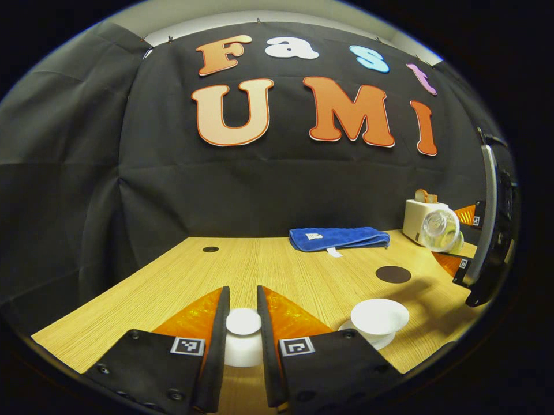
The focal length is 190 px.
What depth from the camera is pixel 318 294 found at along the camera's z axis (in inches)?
13.39

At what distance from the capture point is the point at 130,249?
0.576 m

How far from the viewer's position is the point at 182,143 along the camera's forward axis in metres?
0.610

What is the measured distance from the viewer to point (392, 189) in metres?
0.684

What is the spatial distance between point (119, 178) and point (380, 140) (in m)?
1.057

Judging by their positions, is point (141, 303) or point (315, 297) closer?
point (141, 303)

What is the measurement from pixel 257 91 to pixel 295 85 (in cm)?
16.0

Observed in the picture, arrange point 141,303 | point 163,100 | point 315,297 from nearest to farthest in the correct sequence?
point 141,303, point 315,297, point 163,100

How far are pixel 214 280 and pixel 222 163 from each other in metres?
0.468

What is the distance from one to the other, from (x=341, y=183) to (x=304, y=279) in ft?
1.451

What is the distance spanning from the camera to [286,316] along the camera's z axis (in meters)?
0.097

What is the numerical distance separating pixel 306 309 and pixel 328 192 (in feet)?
1.664

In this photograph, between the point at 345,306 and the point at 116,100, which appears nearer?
the point at 345,306

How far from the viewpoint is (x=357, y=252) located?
1.843ft

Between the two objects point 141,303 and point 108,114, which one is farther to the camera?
point 108,114

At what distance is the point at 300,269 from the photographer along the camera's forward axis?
0.470 m

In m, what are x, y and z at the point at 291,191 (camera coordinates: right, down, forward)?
(0.054, -0.067, 0.691)

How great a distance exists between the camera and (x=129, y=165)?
1.749 ft

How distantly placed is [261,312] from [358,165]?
700 millimetres

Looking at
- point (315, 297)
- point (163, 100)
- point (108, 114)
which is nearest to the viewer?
point (315, 297)

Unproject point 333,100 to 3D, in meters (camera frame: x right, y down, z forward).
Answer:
(0.249, -0.474, 0.590)

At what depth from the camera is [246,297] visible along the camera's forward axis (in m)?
0.327

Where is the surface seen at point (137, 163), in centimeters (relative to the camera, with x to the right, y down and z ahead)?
(-53.0, -20.4, 54.8)
